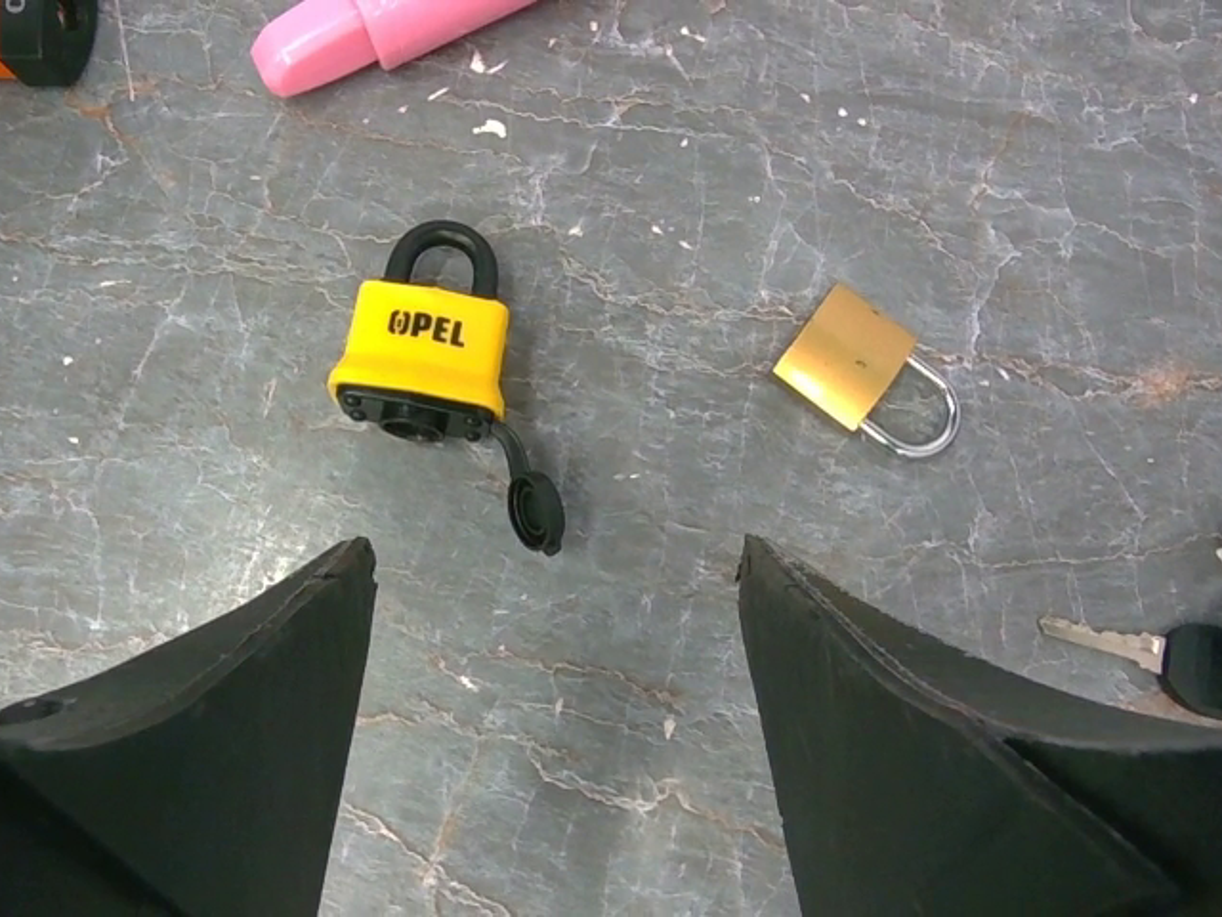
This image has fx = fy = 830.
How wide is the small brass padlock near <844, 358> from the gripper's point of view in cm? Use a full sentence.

From the image, the width of the small brass padlock near <844, 358> is estimated at 3.5 centimeters.

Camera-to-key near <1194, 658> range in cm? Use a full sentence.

Relative to the camera, the key near <1194, 658> sits at a depth of 24.1 centimeters.

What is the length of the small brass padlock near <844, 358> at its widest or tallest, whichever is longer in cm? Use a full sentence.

In real life, the small brass padlock near <844, 358> is about 5.7 centimeters long.

